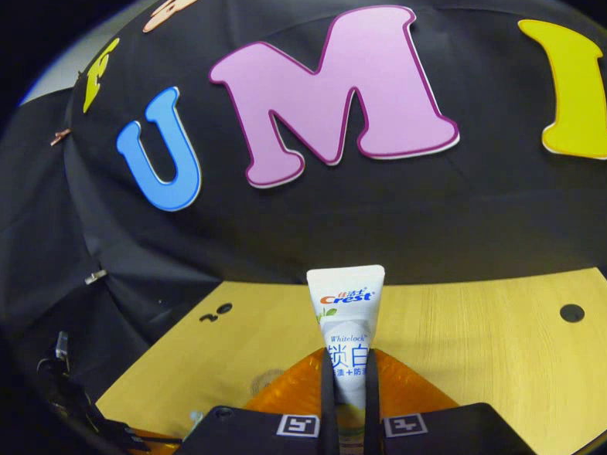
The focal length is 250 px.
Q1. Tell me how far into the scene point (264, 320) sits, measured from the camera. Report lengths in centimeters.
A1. I'd estimate 56.9 cm.

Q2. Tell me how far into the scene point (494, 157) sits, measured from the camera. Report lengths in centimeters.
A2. I'd estimate 26.8 cm.

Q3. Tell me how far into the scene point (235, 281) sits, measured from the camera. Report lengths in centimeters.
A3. I'd estimate 81.8 cm.

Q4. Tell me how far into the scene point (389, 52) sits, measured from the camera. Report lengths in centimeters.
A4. I'd estimate 24.3 cm.

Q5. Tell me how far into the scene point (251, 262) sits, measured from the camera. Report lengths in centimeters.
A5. I'd estimate 65.8 cm.

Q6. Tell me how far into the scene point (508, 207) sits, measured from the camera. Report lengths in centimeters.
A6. I'd estimate 29.7 cm.

